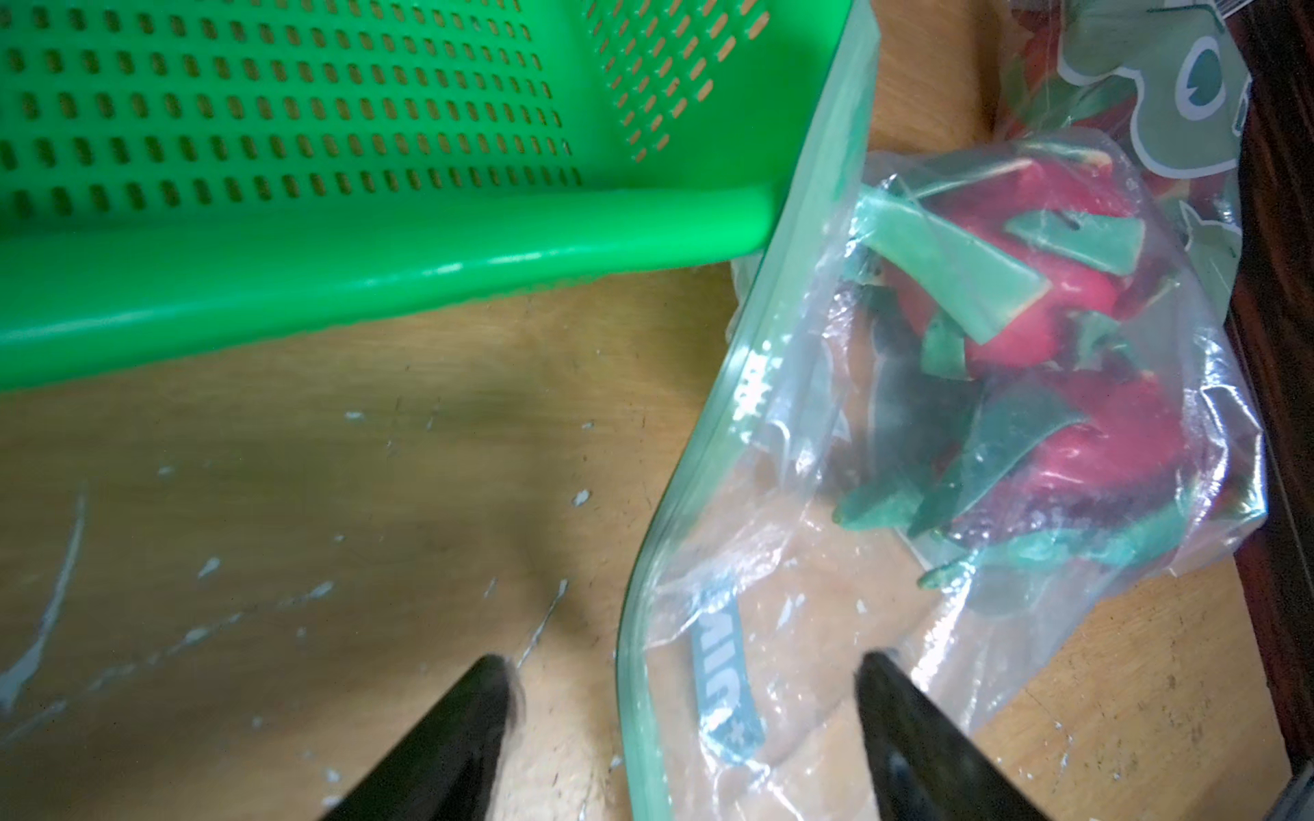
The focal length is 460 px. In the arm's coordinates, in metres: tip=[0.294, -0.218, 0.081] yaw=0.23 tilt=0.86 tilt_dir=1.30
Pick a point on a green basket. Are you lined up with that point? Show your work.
Green basket: pixel (271, 166)
Where the gripper would land, going straight down: (571, 624)
Offset right in the picture ≈ -0.100 m
Offset up in the picture ≈ 0.126 m
Picture right, in the arm's axes = (cos(yaw), sin(yaw)) = (cos(0.23), sin(0.23)) = (0.974, 0.228)
Picture up, in the arm's axes = (-sin(yaw), cos(yaw)) = (-0.228, 0.974)
Move = offset right × picture right + offset up × picture up = -0.100 × (0.974, 0.228) + 0.126 × (-0.228, 0.974) = (-0.126, 0.100) m
Target = tip + move = (0.294, -0.218) + (-0.126, 0.100) = (0.168, -0.118) m
Length of the move = √((-0.126)² + 0.100²) = 0.161 m
Lined up (within 0.02 m)? 0.161 ≥ 0.02, so no
